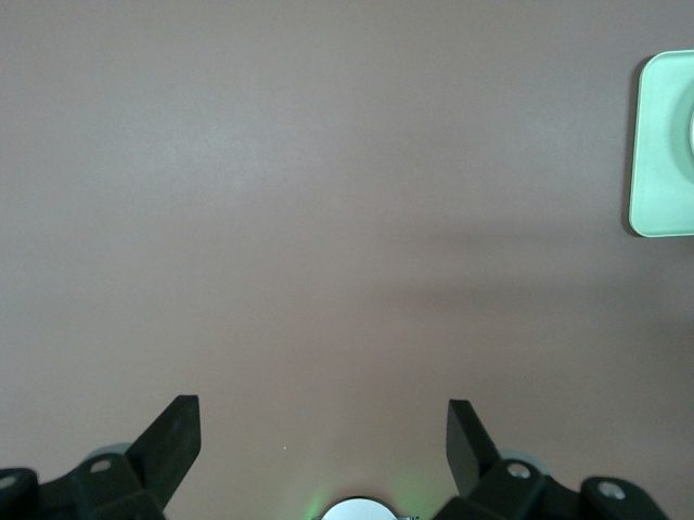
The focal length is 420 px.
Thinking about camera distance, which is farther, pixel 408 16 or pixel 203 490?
pixel 203 490

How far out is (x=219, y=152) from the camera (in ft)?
2.078

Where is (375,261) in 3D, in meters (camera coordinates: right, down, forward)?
(0.040, -0.005, 0.661)

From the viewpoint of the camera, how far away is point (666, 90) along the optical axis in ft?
1.994

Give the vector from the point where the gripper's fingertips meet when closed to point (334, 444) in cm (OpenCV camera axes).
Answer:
(-1.7, 24.7, 55.3)

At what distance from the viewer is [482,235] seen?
2.141 feet

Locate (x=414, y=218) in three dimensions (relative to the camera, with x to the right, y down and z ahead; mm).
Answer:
(99, -72, 649)

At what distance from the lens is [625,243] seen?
653 mm

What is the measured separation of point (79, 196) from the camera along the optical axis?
2.122 ft

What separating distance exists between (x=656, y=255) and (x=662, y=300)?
7.6 cm

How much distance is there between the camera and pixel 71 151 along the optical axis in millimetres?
635

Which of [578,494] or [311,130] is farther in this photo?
[311,130]

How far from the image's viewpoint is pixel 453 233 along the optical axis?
0.653 metres

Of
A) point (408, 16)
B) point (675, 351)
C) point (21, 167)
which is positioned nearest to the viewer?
point (408, 16)

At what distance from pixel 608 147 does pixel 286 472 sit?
2.436ft

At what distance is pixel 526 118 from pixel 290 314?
47.0 cm

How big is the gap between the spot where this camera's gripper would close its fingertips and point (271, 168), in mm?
528

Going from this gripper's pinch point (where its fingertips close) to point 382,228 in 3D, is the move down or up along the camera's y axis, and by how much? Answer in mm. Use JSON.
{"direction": "up", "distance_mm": 119}

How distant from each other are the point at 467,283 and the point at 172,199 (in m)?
0.479

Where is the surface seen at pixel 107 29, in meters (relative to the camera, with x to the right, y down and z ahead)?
(-0.351, -0.341, 0.604)

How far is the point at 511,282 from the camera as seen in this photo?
0.665m

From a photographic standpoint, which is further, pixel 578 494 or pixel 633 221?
pixel 633 221

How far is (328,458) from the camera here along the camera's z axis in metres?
0.722

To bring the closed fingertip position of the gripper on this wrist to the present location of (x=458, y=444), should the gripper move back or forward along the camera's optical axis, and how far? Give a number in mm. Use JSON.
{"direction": "back", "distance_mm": 28}

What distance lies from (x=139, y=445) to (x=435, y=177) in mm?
583

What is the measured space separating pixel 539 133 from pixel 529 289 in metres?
0.240

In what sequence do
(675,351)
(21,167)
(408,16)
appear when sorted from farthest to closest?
(675,351) → (21,167) → (408,16)
